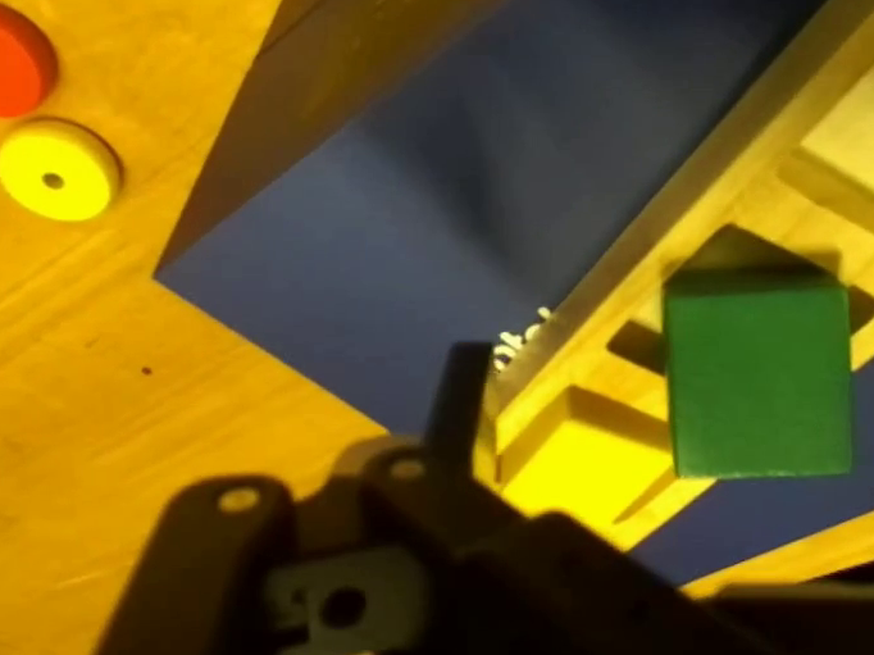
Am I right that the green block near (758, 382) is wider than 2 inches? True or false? false
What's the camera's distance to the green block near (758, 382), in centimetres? Looks like 16.5 centimetres.
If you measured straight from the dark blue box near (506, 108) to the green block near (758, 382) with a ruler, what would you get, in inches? Close to 2.5 inches.
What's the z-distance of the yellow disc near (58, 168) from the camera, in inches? Depth: 12.3 inches.
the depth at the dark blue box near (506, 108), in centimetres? Maybe 16.1 centimetres.
